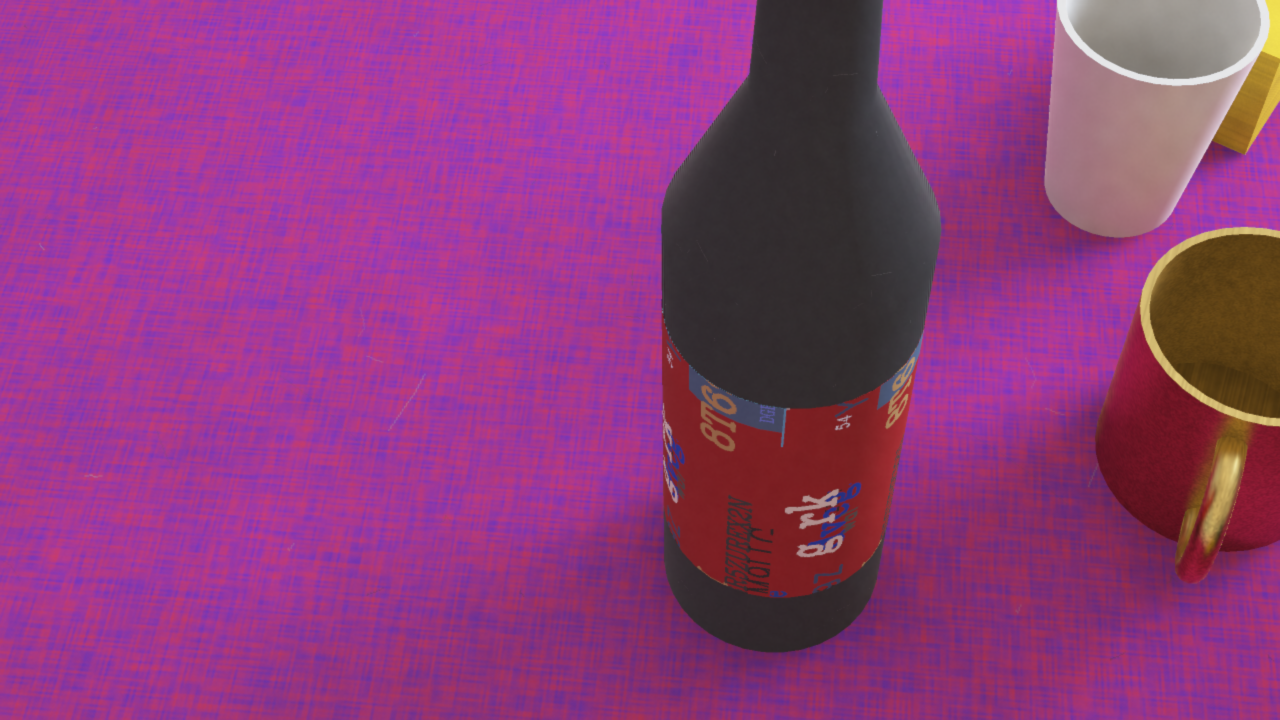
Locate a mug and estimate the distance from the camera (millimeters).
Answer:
(1186, 429), 605 millimeters

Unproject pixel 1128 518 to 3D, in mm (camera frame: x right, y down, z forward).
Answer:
(175, 57, 659)

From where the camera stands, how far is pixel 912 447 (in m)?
0.677

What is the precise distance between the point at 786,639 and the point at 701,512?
0.243 feet

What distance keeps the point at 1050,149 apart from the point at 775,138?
0.987 feet

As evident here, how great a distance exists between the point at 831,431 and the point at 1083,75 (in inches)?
8.61

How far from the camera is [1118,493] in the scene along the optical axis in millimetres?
660

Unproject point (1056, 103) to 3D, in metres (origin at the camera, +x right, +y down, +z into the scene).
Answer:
(0.158, -0.097, 0.699)

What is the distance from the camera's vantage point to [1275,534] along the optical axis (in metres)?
0.646

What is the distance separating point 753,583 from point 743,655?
0.048 metres

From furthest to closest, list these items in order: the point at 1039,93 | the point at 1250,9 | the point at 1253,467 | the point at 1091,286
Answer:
1. the point at 1039,93
2. the point at 1091,286
3. the point at 1250,9
4. the point at 1253,467

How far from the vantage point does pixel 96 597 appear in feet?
2.121

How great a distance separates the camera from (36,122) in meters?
0.778

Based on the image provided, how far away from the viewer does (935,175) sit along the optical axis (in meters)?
0.753

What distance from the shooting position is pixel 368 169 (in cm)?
76.0

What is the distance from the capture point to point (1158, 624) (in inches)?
24.96

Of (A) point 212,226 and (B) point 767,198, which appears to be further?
(A) point 212,226

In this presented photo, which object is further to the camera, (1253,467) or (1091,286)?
(1091,286)
